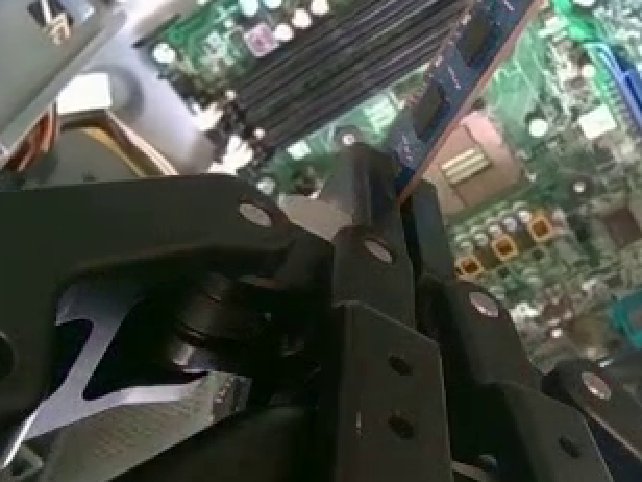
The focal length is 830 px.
Prompt: So how far away from us is the surface at (103,218) in this picture (mm)? Leave out the unit.
Response: 95

Prompt: So how far away from us is the surface at (299,318) in this picture (mm)? Leave out the unit.
Response: 110

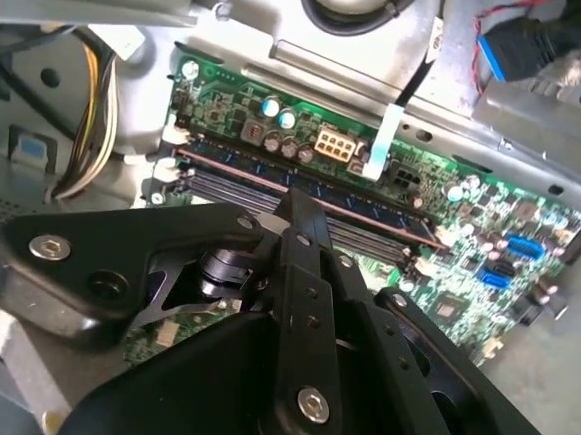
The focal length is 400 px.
Prompt: So how far away from us is the surface at (76,254) in this picture (mm)? Leave out the unit.
Response: 71

Prompt: So how far away from us is the surface at (421,383) in this picture (mm)? Leave out the unit.
Response: 78

